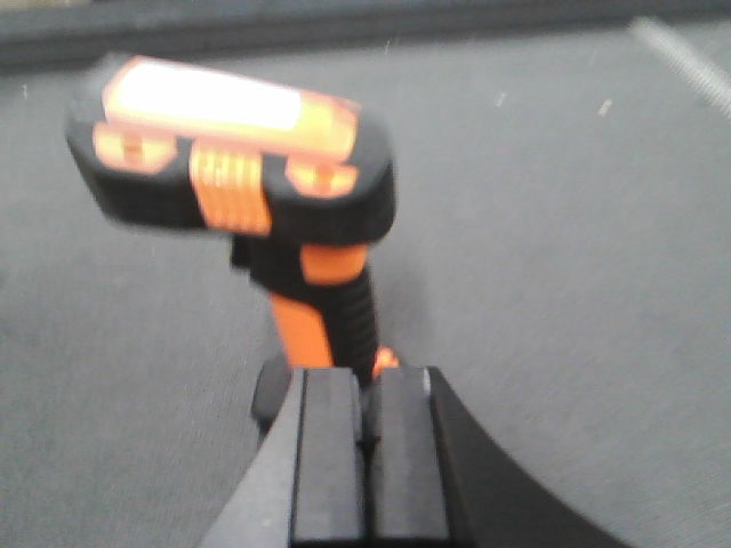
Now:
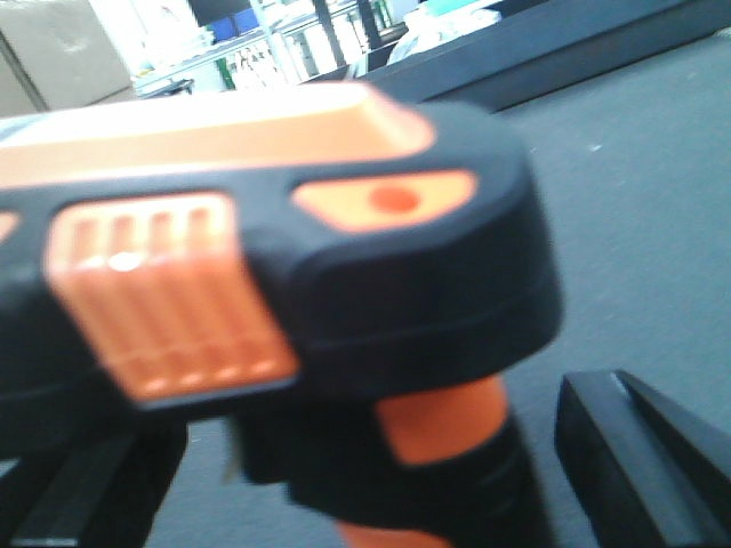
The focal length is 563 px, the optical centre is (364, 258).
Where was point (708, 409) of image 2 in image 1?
[488, 294]
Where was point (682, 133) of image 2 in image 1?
[563, 106]
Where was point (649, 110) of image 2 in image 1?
[551, 78]
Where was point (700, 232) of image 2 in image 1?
[537, 186]
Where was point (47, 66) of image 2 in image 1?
out of view
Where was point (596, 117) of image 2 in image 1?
[512, 71]
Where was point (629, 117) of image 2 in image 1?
[535, 79]
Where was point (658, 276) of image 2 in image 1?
[498, 210]
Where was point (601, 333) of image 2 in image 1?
[448, 240]
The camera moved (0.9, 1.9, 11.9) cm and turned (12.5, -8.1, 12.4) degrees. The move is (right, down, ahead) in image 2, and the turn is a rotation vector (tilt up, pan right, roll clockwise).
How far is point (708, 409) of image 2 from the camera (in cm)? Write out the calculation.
In image 1: (488, 294)
Lens distortion: small
With the camera's turn undone = (488, 294) rotated by (-12.5, 8.1, -12.4) degrees = (600, 385)
Disparity in x = 600 - 708 = -108 px
Pixels from centre = 600 - 364 = 236 px
Depth = (focal length × move right - pixels from centre × move ahead) / disparity = (563 × 0.9 - 236 × 11.9) / (-108) = (506.7 - 2808.4) / (-108) = -2301.7 / (-108) = 21.3 cm
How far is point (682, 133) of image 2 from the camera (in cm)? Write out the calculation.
In image 1: (563, 106)
Lens distortion: small
With the camera's turn undone = (563, 106) rotated by (-12.5, 8.1, -12.4) degrees = (621, 179)
Disparity in x = 621 - 682 = -61 px
Pixels from centre = 621 - 364 = 257 px
Depth = (focal length × move right - pixels from centre × move ahead) / disparity = (563 × 0.9 - 257 × 11.9) / (-61) = (506.7 - 3058.3) / (-61) = -2551.6 / (-61) = 41.8 cm
